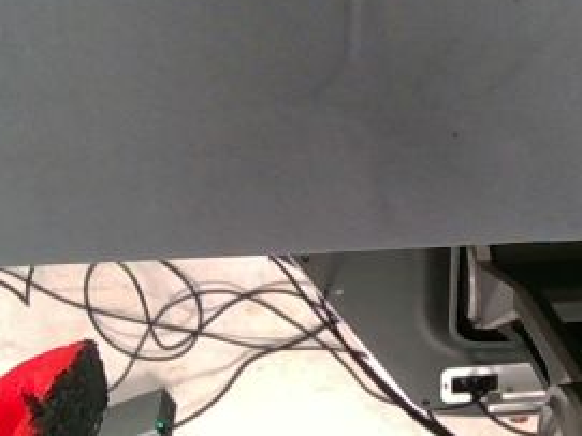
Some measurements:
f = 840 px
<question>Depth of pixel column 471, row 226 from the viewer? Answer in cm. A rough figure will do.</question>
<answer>about 26 cm</answer>
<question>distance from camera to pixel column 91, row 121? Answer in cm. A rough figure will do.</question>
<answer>about 25 cm</answer>
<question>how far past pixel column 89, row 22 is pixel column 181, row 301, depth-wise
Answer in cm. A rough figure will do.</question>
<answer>about 104 cm</answer>
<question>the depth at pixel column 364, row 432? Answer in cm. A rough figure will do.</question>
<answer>about 140 cm</answer>
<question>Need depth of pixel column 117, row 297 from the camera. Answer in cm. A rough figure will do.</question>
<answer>about 127 cm</answer>
